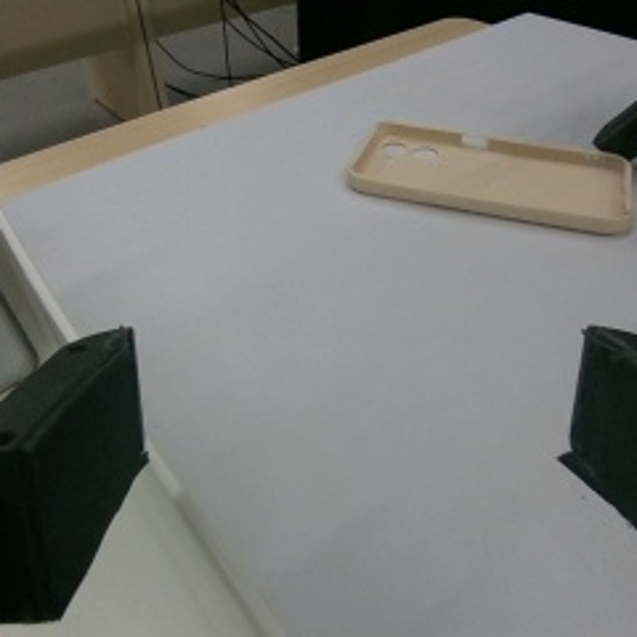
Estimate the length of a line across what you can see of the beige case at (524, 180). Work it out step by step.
Actual span ≈ 17.0 cm
Edges: (362, 153), (629, 198)
Span in pixels = √((629 - 362)² + (198 - 153)²) = 271 px
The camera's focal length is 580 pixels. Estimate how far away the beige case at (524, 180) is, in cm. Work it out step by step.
Depth = focal length · actual span / span in pixels = 580 · 17.0 / 271 = 36.4 cm
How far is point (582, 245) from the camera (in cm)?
32.3
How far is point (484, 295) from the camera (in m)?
0.294
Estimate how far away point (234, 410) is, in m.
0.246
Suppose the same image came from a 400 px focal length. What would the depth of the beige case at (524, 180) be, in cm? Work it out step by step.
Depth = focal length · actual span / span in pixels = 400 · 17.0 / 271 = 25.1 cm
